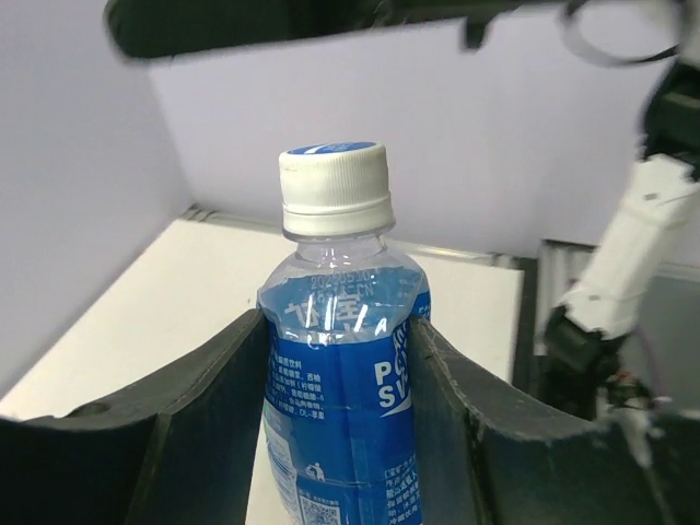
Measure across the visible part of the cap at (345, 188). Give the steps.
Physical size: about 2.8 cm
Endpoints: (283, 194), (387, 185)
Size in pixels = sqrt((387 - 283)^2 + (194 - 185)^2) = 104 px
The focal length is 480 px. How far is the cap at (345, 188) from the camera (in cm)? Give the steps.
Depth = focal length * physical size / size in pixels = 480 * 2.8 / 104 = 12.9 cm
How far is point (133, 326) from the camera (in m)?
0.782
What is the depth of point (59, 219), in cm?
74.0
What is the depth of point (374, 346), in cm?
12.1
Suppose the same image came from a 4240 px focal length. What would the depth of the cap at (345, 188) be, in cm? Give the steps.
Depth = focal length * physical size / size in pixels = 4240 * 2.8 / 104 = 114.2 cm
